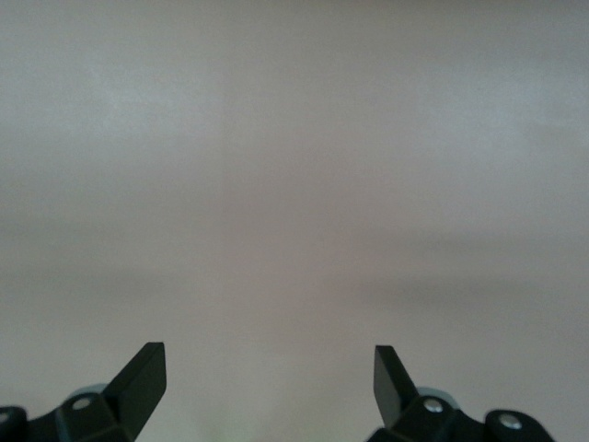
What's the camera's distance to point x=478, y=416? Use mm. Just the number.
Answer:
632
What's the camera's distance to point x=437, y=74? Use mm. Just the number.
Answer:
527
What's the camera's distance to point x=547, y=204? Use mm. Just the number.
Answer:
563
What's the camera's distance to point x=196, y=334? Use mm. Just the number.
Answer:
607
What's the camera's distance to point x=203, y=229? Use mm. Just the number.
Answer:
571
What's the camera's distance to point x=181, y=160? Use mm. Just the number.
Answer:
551
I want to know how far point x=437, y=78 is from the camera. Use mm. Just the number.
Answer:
528
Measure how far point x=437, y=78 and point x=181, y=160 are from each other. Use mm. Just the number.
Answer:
407
